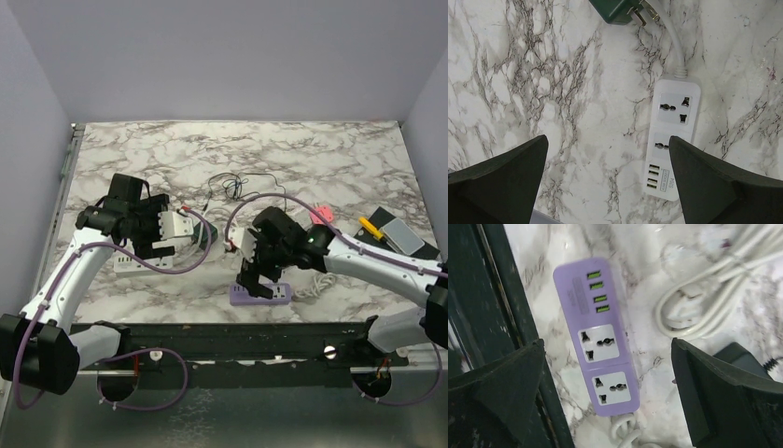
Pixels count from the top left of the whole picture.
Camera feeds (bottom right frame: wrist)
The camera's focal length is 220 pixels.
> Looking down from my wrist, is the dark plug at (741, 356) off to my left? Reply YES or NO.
NO.
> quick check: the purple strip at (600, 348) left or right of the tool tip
Pretty sure it's left.
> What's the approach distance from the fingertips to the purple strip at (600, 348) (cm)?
Looks like 2.9 cm.
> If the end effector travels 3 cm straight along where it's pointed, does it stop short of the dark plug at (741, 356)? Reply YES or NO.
NO.
